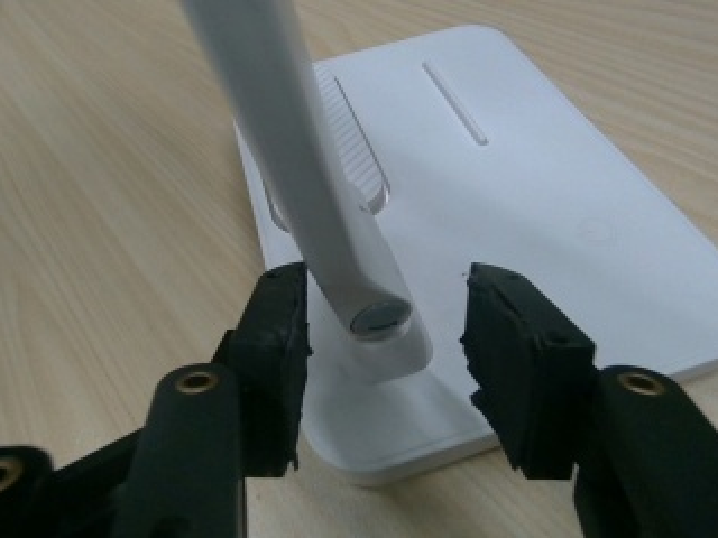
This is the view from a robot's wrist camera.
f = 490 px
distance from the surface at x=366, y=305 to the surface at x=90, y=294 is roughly 0.133 metres
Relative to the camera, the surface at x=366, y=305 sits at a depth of 0.088 metres.
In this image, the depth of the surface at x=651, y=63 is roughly 0.205 metres.
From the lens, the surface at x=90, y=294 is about 0.176 metres away.
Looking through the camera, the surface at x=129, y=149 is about 0.224 metres away.
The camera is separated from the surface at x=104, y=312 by 0.170 metres.
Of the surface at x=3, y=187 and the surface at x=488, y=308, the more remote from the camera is the surface at x=3, y=187.
